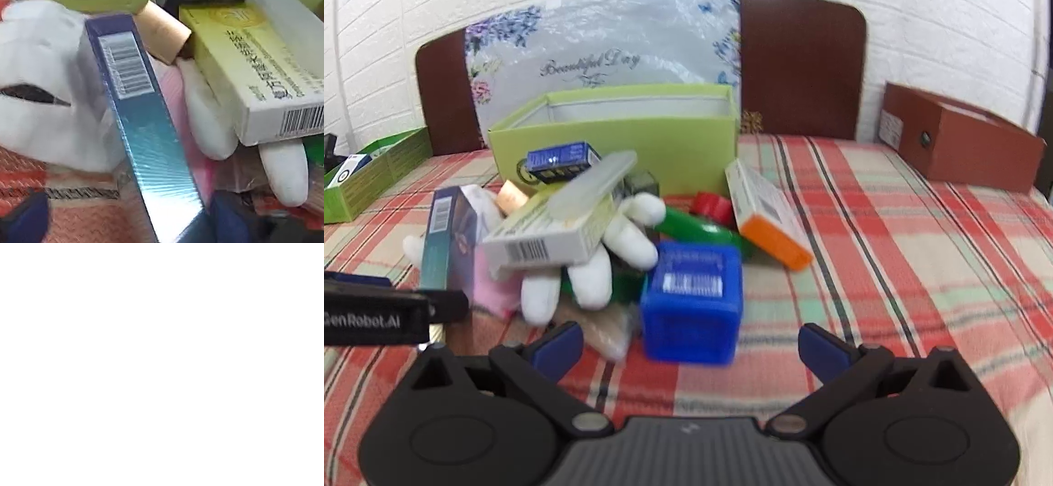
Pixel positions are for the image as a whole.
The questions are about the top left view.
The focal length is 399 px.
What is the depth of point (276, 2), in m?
0.224
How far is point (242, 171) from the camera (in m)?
0.186
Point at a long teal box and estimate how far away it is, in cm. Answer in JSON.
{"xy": [152, 132], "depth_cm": 15.0}
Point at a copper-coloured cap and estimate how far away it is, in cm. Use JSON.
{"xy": [163, 30], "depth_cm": 21.3}
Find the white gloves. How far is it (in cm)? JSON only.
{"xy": [50, 132], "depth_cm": 17.9}
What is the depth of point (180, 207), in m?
0.140
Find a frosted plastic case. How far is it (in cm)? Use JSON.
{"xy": [299, 30], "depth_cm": 19.9}
